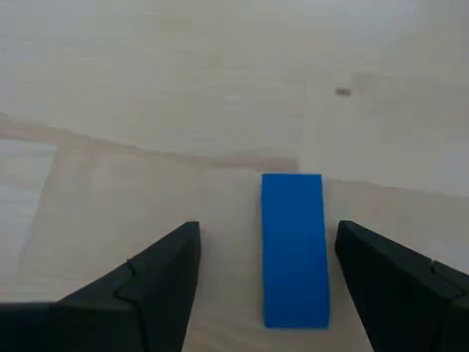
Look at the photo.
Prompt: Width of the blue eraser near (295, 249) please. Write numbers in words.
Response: two centimetres

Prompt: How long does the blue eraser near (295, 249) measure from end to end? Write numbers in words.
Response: five centimetres

